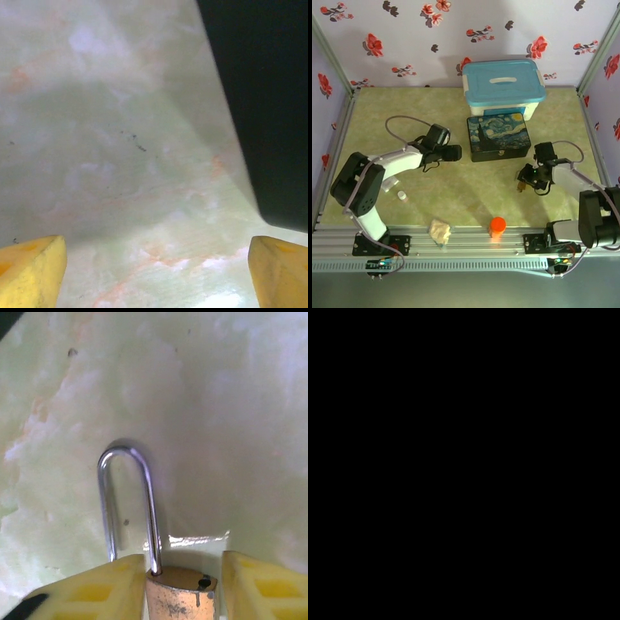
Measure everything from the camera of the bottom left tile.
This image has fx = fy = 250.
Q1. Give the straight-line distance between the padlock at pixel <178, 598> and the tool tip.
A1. 1.3cm.

